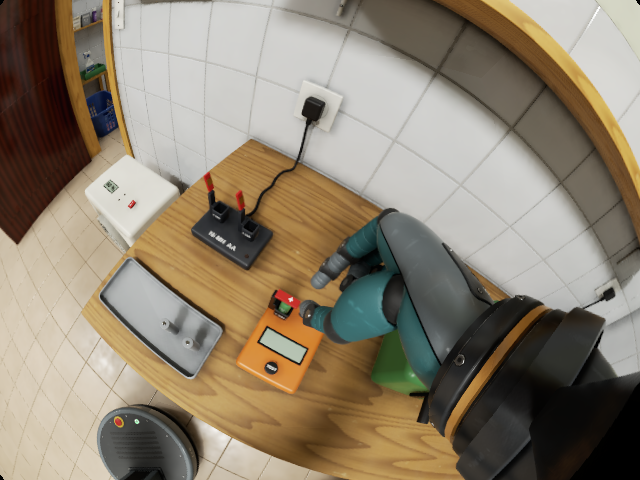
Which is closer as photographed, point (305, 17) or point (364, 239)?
point (364, 239)

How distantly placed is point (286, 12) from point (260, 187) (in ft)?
1.141

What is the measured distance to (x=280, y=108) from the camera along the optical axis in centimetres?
44.4

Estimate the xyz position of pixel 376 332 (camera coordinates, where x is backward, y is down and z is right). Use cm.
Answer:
(-10.2, 4.2, 2.6)

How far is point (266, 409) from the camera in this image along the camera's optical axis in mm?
263

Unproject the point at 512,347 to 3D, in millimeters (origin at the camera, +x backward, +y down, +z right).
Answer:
(-44, 28, 50)

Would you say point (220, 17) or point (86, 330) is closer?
point (220, 17)

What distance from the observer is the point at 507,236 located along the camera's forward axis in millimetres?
417

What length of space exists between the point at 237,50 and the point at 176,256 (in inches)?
16.67

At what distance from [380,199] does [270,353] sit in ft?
1.267

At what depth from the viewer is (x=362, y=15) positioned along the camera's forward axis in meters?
0.251

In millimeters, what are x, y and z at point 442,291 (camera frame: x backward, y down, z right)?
(-76, 18, 44)

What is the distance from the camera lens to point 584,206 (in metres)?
0.264

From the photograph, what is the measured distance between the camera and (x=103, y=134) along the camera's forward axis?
1366 mm

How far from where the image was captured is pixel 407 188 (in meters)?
0.463

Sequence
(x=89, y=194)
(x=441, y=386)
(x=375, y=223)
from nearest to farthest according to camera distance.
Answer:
(x=441, y=386) → (x=375, y=223) → (x=89, y=194)

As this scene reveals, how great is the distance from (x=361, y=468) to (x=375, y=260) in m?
0.337

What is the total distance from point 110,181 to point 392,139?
0.836 meters

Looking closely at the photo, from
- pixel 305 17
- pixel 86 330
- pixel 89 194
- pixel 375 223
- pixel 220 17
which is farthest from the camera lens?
pixel 86 330

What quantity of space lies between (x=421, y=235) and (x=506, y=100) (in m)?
0.358

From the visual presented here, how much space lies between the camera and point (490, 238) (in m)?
0.445

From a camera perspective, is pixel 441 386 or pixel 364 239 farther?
pixel 364 239

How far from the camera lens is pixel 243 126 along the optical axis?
51.5 centimetres
